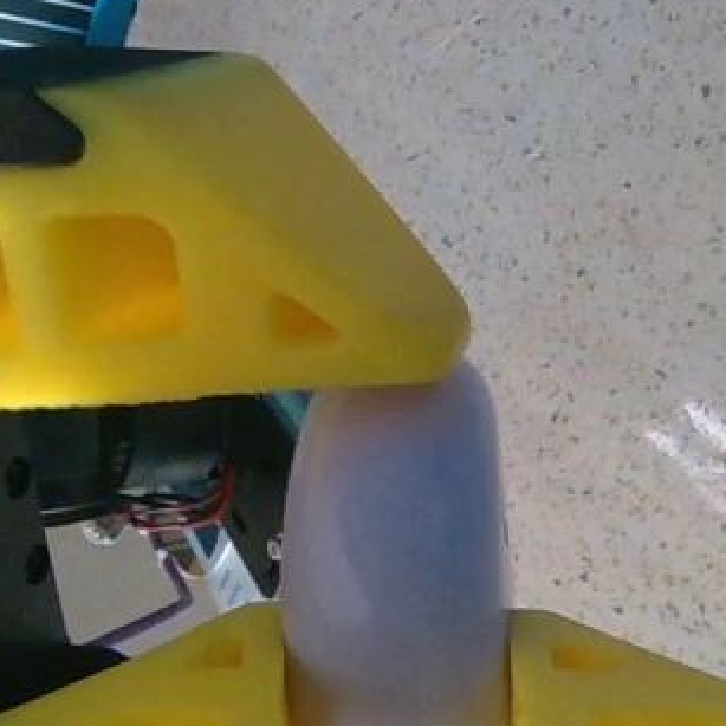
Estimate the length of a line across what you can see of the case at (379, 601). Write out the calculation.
True span ~ 2.0 cm
Edge pixels: (280, 606), (506, 595)
Span in the image = sqrt((506 - 280)**2 + (606 - 595)**2) = 226 px
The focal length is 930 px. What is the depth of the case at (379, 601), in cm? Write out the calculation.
Distance from the camera = focal length * true span / span in the image = 930 * 2.0 / 226 = 8.2 cm
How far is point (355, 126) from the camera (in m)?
0.426
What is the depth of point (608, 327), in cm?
32.4
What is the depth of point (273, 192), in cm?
7.9
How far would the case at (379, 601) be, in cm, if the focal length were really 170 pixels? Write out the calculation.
Distance from the camera = focal length * true span / span in the image = 170 * 2.0 / 226 = 1.5 cm
